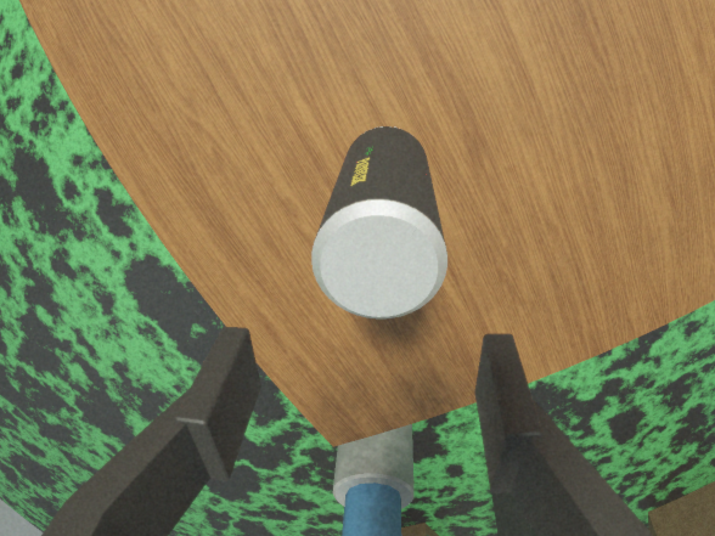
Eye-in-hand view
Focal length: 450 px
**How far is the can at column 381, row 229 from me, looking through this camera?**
162mm.

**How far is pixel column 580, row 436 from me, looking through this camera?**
1657mm.

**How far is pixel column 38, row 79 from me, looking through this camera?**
1067mm.

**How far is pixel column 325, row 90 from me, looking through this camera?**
264mm.

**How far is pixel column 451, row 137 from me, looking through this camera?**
273mm.

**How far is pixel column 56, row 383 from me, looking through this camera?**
1755mm.

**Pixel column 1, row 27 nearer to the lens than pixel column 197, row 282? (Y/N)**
N.

